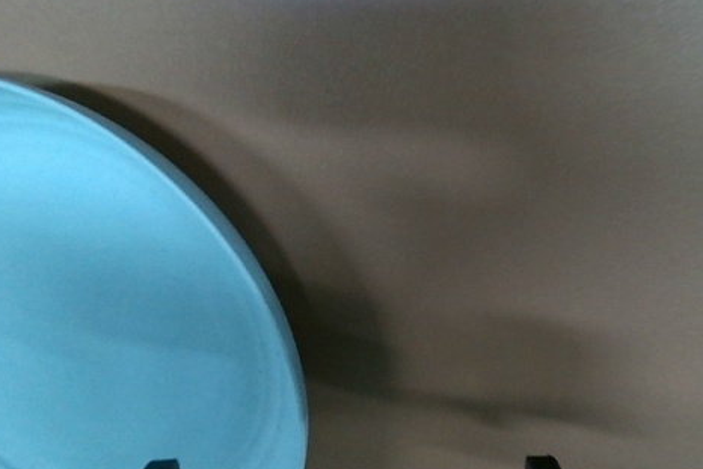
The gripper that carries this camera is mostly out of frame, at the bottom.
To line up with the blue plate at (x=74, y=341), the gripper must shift left.
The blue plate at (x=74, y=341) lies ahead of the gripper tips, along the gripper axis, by 6.1 centimetres.
